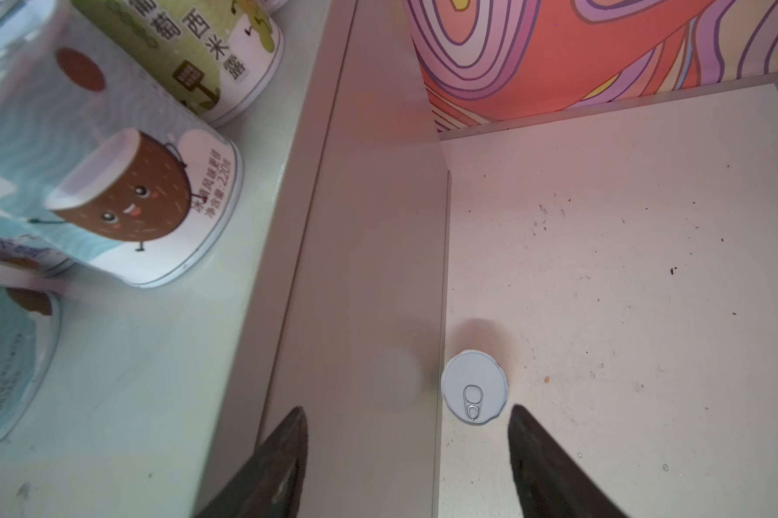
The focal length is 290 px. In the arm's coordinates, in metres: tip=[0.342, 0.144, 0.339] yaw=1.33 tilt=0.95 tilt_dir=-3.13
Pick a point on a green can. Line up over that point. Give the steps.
Green can: pixel (205, 42)
Where the gripper would land: (479, 408)
Offset right in the image ≈ -0.068 m
Offset up in the image ≈ 0.136 m
Image right, in the arm's axes = (cos(yaw), sin(yaw)) = (cos(1.33), sin(1.33)) = (0.238, 0.971)
Image up, in the arm's axes = (-sin(yaw), cos(yaw)) = (-0.971, 0.238)
Move = offset right × image right + offset up × image up = -0.068 × (0.238, 0.971) + 0.136 × (-0.971, 0.238) = (-0.148, -0.034) m
Target = tip + move = (0.342, 0.144) + (-0.148, -0.034) = (0.194, 0.110) m
Distance to move = √((-0.148)² + (-0.034)²) = 0.152 m
Lined up before the move (within 0.02 m)? 0.152 ≥ 0.02, so no
